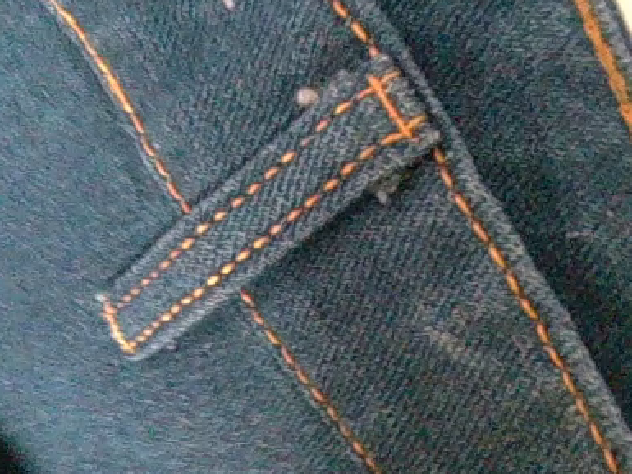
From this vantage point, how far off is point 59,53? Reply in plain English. It's roughly 4.2 inches from the lens.
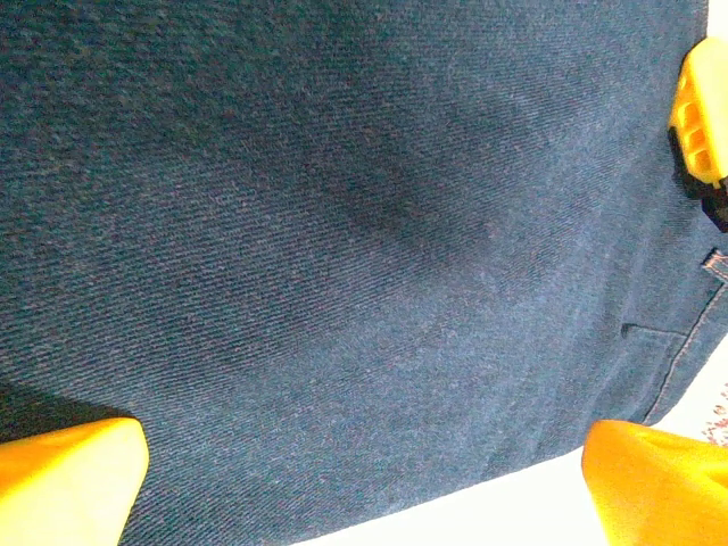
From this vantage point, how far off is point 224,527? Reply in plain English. It's roughly 4.5 inches from the lens.
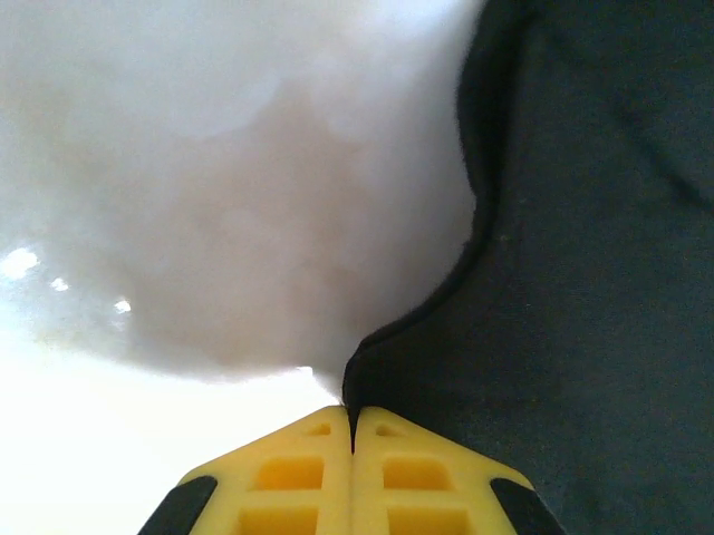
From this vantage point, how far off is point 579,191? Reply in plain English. It's roughly 4.2 inches from the lens.
